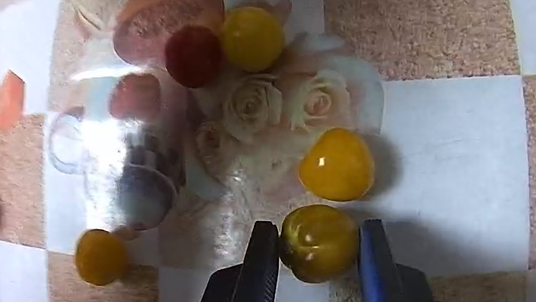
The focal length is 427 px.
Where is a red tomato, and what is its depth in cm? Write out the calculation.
Pixel: (194, 55)
Opposite edges: (193, 25), (193, 89)
Size in pixels = 89 − 25 = 64 px
Actual size ≈ 2.2 cm
Distance = focal length × actual size / size in pixels = 427 × 2.2 / 64 = 14.7 cm
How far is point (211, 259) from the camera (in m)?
0.144
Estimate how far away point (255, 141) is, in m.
0.146
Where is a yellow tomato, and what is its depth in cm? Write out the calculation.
Pixel: (335, 163)
Opposite edges: (311, 145), (369, 193)
Size in pixels = √((369 − 311)² + (193 − 145)²) = 75 px
Actual size ≈ 2.2 cm
Distance = focal length × actual size / size in pixels = 427 × 2.2 / 75 = 12.5 cm
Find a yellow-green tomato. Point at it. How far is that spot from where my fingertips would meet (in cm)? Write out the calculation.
Where the fingertips would meet: at (319, 244), depth ≈ 12.9 cm
Yellow-green tomato: at (319, 243), depth ≈ 11.2 cm
Forward = object depth − fingertip depth = 11.2 − 12.9 = -1.7 cm
Right of the fingertips ≈ 0.0 cm
Down from the fingertips ≈ -0.5 cm
Distance = √(forward² + right² + down²) = √((-1.7)² + 0.0² + (-0.5)²) = 1.8 cm
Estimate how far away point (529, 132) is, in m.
0.126
